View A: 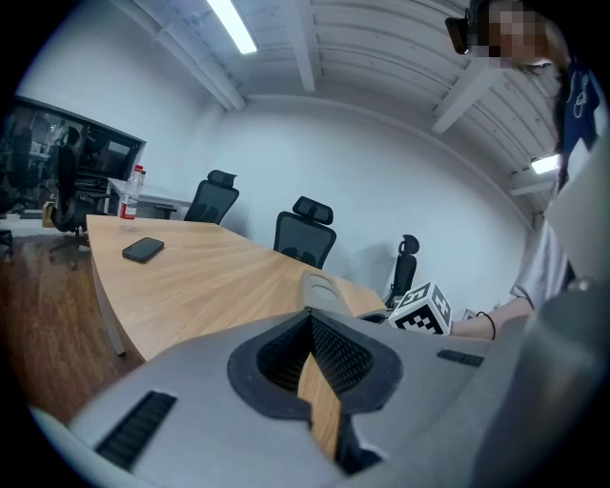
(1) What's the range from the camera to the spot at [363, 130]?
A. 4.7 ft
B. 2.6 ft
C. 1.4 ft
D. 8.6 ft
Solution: A. 4.7 ft
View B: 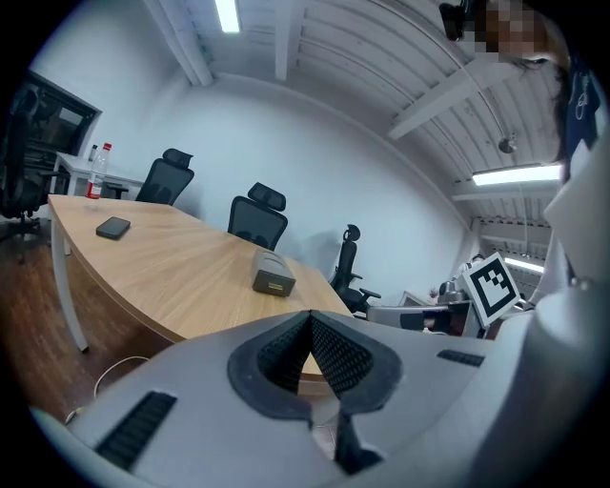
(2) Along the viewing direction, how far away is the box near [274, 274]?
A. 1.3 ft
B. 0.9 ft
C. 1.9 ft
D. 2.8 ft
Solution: A. 1.3 ft
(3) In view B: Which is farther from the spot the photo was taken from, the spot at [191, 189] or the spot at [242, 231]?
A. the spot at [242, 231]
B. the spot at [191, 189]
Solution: B. the spot at [191, 189]
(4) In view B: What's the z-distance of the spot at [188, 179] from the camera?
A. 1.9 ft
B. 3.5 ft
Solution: B. 3.5 ft
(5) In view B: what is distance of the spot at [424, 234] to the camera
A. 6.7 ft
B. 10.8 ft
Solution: A. 6.7 ft
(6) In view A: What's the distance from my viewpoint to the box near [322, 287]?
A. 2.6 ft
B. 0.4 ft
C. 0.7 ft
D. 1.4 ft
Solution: D. 1.4 ft
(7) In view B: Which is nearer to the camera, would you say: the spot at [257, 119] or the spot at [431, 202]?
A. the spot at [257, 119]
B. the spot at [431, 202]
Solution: A. the spot at [257, 119]
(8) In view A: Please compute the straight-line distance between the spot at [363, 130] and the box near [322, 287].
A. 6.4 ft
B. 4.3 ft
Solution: A. 6.4 ft
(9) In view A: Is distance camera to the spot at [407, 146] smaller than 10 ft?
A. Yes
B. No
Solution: A. Yes
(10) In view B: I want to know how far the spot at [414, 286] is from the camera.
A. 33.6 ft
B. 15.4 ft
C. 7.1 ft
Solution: C. 7.1 ft
